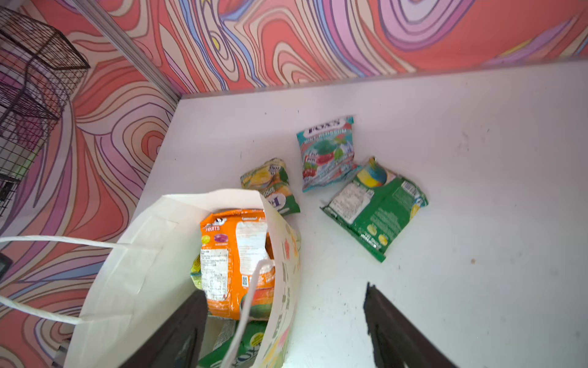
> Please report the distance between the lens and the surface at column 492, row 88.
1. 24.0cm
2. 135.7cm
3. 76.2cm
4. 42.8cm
4. 42.8cm
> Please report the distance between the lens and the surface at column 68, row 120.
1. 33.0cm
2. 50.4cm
2. 50.4cm
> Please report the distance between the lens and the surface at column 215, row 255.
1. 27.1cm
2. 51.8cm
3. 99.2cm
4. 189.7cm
1. 27.1cm
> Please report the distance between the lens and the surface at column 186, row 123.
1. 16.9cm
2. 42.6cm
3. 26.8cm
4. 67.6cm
4. 67.6cm
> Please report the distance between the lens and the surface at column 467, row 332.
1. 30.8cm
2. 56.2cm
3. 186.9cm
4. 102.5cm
1. 30.8cm
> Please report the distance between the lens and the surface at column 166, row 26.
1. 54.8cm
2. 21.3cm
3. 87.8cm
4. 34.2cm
1. 54.8cm
